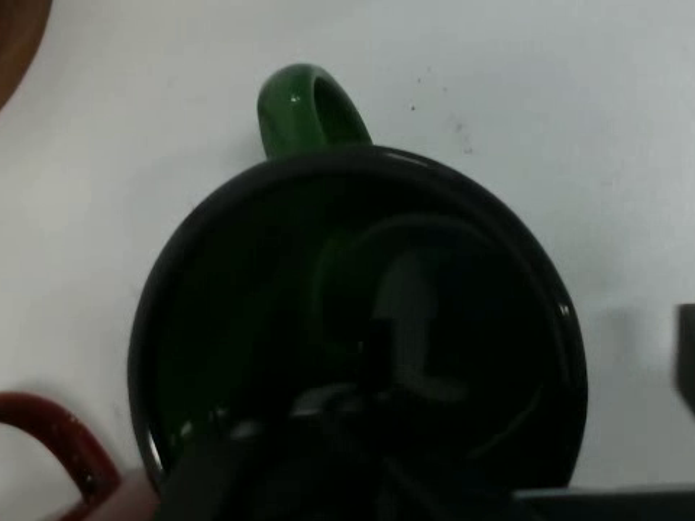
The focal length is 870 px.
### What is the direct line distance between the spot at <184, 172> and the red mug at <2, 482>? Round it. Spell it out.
Eleven centimetres

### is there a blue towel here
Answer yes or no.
No

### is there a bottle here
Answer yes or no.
No

